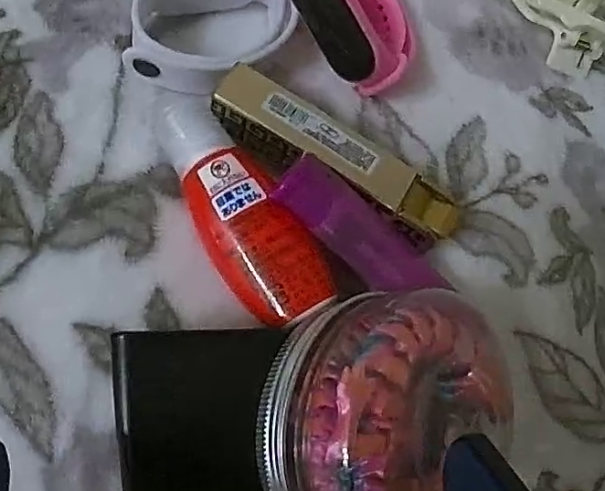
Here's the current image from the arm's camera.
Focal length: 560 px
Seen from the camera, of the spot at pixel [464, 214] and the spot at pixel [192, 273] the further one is the spot at pixel [464, 214].
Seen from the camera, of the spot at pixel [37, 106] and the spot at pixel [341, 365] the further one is the spot at pixel [37, 106].
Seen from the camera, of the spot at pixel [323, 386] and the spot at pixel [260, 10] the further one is the spot at pixel [260, 10].
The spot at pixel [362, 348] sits 0.121 m from the camera.
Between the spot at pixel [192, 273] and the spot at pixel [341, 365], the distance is 0.063 m.
